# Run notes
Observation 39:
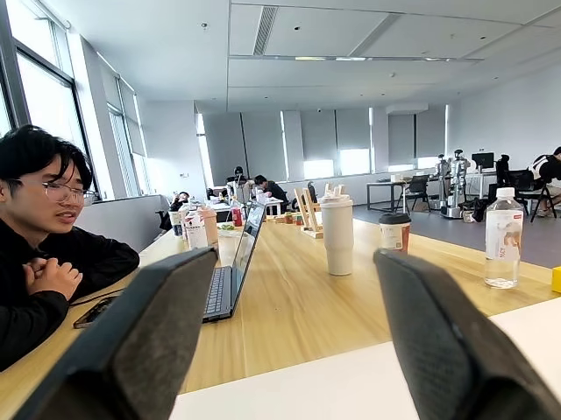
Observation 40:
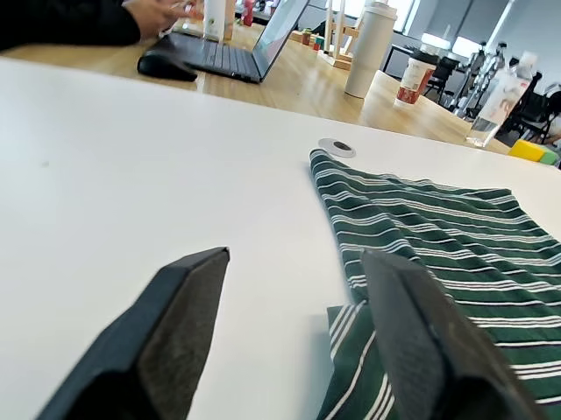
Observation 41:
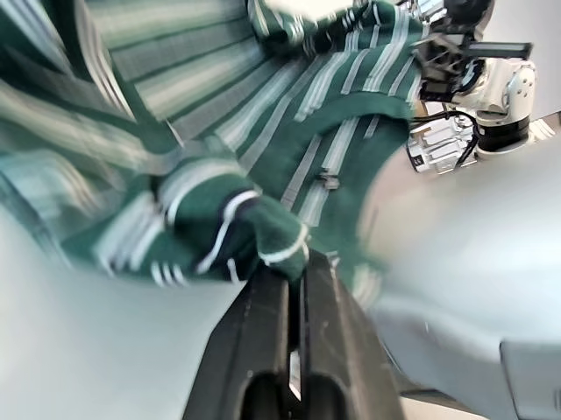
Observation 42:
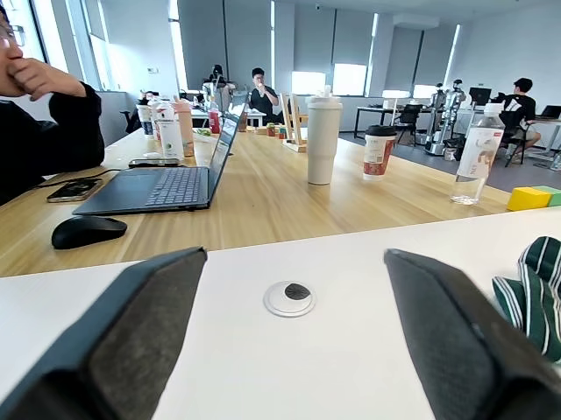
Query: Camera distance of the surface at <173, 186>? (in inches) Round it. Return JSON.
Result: {"result_in": 22}
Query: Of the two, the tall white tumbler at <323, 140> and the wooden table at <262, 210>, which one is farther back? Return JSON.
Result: {"result": "tall white tumbler"}
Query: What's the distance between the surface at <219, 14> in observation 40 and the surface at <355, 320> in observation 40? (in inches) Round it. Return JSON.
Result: {"result_in": 36}
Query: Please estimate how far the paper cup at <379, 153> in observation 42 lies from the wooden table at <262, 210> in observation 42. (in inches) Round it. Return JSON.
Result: {"result_in": 14}
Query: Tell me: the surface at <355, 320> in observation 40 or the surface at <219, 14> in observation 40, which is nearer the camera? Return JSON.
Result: {"result": "surface at <355, 320> in observation 40"}
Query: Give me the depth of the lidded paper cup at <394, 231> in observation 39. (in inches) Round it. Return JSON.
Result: {"result_in": 25}
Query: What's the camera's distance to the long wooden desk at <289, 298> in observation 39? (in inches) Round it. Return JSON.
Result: {"result_in": 22}
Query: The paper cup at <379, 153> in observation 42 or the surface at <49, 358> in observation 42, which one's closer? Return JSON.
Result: {"result": "surface at <49, 358> in observation 42"}
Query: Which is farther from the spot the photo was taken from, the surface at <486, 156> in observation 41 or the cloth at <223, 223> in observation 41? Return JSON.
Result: {"result": "surface at <486, 156> in observation 41"}
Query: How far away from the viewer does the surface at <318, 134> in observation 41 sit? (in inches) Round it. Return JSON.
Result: {"result_in": 7}
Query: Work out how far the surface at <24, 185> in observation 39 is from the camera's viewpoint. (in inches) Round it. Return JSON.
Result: {"result_in": 22}
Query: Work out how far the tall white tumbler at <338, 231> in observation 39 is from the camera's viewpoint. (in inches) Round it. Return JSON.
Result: {"result_in": 24}
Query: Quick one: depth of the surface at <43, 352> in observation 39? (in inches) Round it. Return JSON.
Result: {"result_in": 17}
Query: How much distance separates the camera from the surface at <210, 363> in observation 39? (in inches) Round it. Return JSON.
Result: {"result_in": 15}
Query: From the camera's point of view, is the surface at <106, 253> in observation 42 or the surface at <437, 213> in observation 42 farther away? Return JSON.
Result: {"result": "surface at <437, 213> in observation 42"}
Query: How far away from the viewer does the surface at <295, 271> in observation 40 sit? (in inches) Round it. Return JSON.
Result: {"result_in": 8}
